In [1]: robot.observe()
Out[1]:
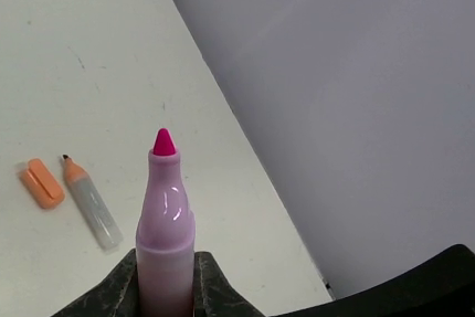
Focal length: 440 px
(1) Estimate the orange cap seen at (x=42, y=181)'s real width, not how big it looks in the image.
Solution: 2.5 cm, roughly.
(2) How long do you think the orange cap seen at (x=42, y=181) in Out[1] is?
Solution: around 4.4 cm
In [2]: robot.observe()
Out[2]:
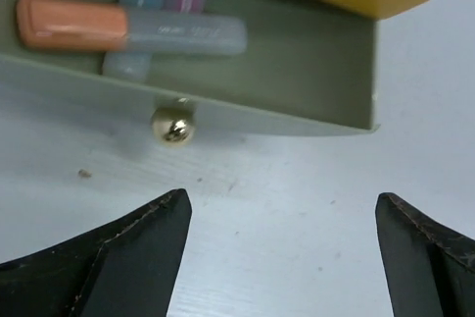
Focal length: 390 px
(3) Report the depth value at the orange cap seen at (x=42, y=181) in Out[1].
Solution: Close to 38.9 cm.
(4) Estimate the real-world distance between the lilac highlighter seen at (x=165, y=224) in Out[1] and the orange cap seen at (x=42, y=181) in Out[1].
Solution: Just about 31.5 cm.
